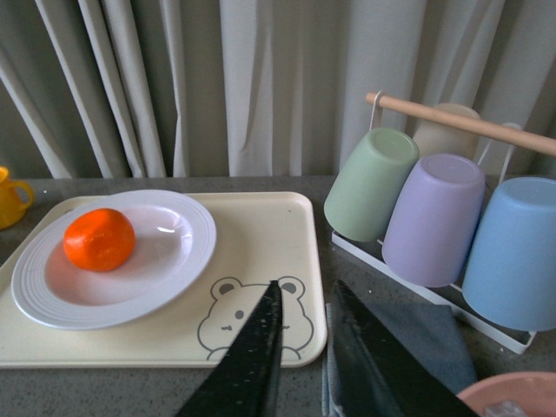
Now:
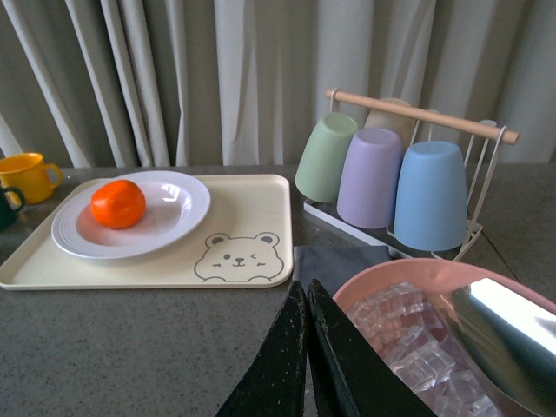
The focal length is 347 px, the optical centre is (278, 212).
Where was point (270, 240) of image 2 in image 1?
[293, 288]
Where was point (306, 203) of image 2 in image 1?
[335, 234]
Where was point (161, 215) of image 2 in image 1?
[155, 251]
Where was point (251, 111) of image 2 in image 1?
[264, 114]
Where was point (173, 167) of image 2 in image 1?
[170, 178]
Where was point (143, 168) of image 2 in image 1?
[135, 180]
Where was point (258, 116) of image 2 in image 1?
[273, 120]
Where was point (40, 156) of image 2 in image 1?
[6, 172]
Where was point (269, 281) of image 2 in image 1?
[296, 355]
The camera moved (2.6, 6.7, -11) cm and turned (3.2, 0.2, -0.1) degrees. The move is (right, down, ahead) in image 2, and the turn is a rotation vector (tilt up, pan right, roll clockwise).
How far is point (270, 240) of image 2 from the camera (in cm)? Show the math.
Match in image 1: (293, 288)
Lens distortion: small
Corrected for the turn = (293, 288) rotated by (-3.2, -0.2, 0.1) degrees = (292, 309)
Shift in y = 309 - 240 = 69 px
Pixels from centre = 309 - 212 = 97 px
Depth = (focal length · move down - pixels from centre · move ahead) / shift = (347 · 6.7 - 97 · (-11)) / 69 = (2324.9 - (-1067)) / 69 = 3391.9 / 69 = 49.2 cm
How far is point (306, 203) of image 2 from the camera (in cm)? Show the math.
Match in image 1: (335, 234)
Lens distortion: small
Corrected for the turn = (335, 234) rotated by (-3.2, -0.2, 0.1) degrees = (334, 254)
Shift in y = 254 - 203 = 51 px
Pixels from centre = 254 - 212 = 42 px
Depth = (focal length · move down - pixels from centre · move ahead) / shift = (347 · 6.7 - 42 · (-11)) / 51 = (2324.9 - (-462)) / 51 = 2786.9 / 51 = 54.6 cm
